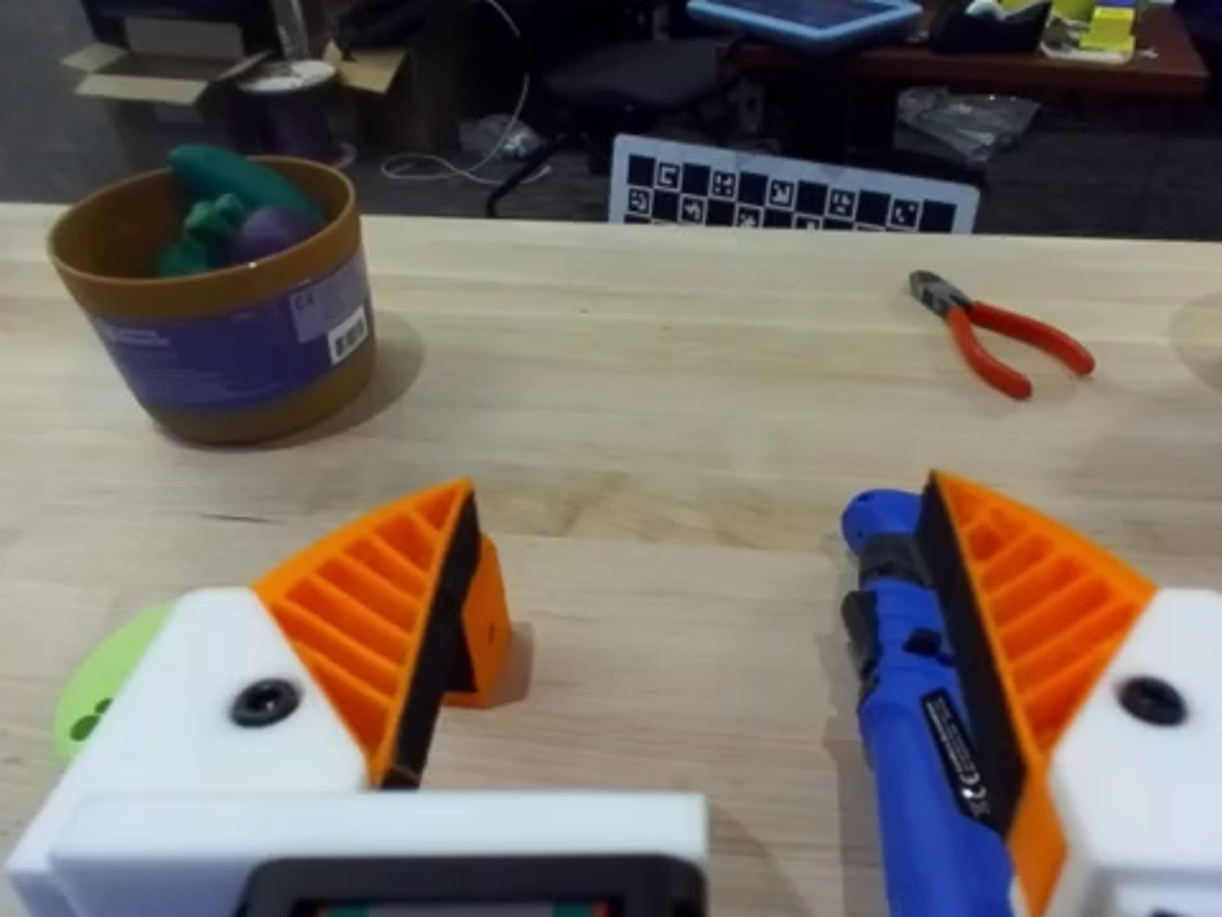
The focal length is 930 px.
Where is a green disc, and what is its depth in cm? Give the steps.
Pixel: (82, 701)
Edge pixels: (53, 748), (143, 609)
Size in the image = √((143 − 53)² + (748 − 609)²) = 166 px
Real size ≈ 5.6 cm
Distance = focal length × real size / size in the image = 930 × 5.6 / 166 = 31.4 cm
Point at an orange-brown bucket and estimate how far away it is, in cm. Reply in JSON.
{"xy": [235, 342], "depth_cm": 41.7}
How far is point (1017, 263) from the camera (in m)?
0.608
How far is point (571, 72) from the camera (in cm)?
236.6
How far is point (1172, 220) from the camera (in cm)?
261.1
